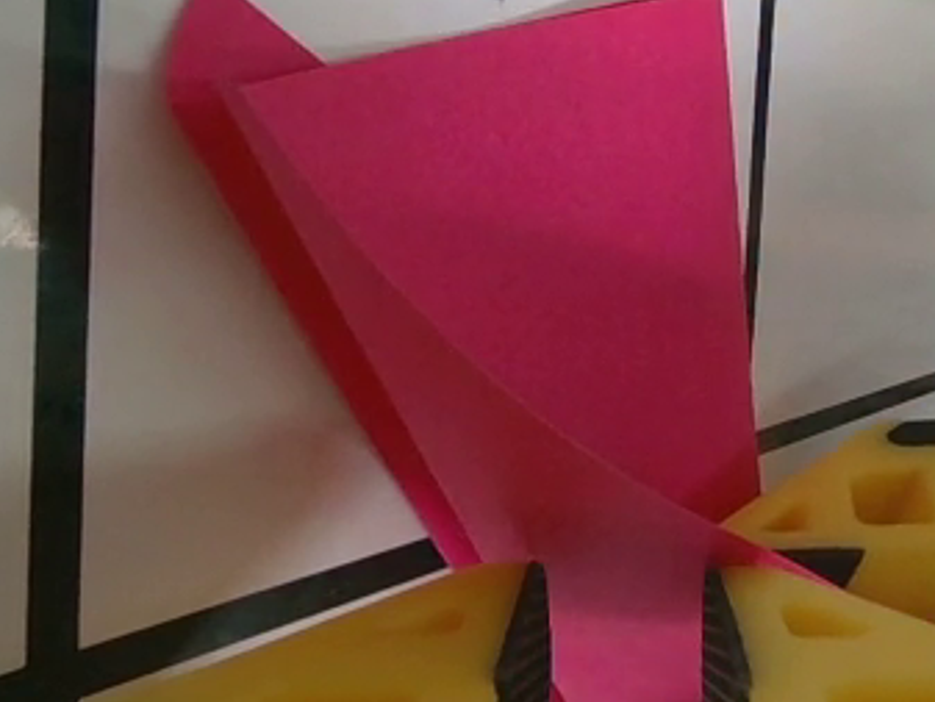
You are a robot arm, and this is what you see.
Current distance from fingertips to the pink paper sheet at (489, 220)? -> Measured at the fingertips, my distance to the pink paper sheet at (489, 220) is 4.2 cm.
